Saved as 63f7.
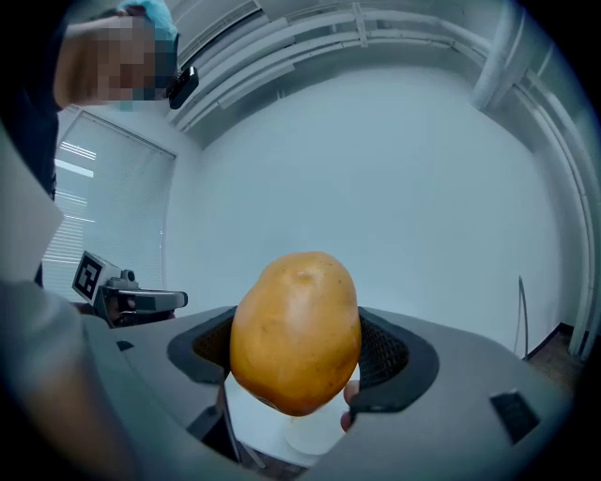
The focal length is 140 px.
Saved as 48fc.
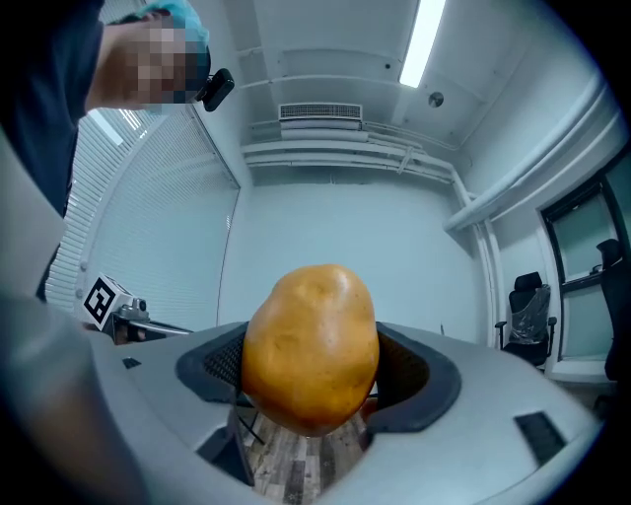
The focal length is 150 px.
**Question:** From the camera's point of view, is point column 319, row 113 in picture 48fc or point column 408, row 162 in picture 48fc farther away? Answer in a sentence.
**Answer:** Point column 408, row 162 in picture 48fc is further away.

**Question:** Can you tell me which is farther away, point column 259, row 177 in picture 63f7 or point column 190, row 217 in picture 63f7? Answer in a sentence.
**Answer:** Point column 190, row 217 in picture 63f7 is further away.

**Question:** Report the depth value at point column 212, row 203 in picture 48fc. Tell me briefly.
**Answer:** 1146 mm from the camera.

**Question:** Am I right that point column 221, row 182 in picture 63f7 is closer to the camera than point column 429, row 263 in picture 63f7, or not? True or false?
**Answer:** false

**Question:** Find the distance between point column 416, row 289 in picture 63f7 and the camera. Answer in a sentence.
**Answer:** That's 549 mm.

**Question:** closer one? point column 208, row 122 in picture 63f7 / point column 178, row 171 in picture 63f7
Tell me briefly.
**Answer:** Point column 178, row 171 in picture 63f7, it seems.

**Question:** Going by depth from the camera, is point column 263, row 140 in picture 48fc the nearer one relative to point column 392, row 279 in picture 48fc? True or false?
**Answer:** false

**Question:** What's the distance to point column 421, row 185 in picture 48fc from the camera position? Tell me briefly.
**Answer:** Somewhere near 2011 mm.

